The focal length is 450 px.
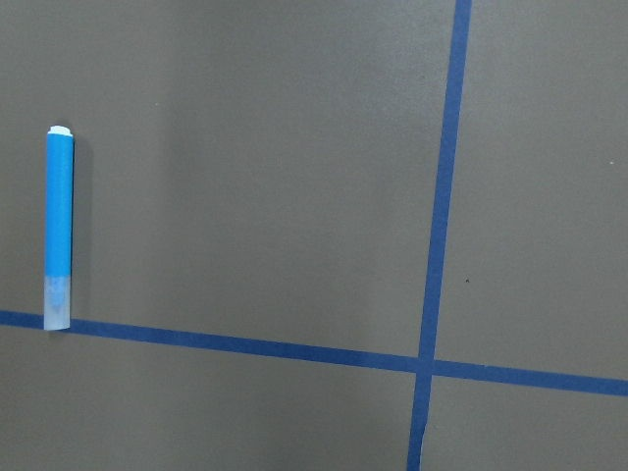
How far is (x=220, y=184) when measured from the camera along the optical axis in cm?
29.8

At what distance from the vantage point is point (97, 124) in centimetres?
30.4

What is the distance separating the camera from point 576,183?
0.282 meters

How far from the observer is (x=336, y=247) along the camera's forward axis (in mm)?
293

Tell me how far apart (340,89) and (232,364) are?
0.193 metres

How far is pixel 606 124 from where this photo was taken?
281 mm

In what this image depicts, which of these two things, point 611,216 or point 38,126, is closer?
point 611,216

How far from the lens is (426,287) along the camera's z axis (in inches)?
11.37

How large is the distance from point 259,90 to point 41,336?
22.1cm

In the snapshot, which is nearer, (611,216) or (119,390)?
(611,216)

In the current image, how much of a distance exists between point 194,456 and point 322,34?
11.39 inches

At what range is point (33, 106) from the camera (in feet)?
1.007

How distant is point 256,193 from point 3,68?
0.644 feet

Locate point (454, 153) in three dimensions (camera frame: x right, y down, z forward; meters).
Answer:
(0.089, -0.051, 0.288)

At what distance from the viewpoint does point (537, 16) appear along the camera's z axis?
28.4cm

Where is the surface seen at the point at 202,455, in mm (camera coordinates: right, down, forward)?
(-74, 147, 299)

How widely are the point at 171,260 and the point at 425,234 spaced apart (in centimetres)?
16.7

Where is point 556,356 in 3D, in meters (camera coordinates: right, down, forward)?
(0.152, 0.077, 0.283)

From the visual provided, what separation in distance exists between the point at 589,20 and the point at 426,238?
0.170 metres

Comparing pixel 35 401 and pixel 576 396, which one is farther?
pixel 35 401

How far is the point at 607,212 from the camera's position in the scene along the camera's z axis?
0.281 metres
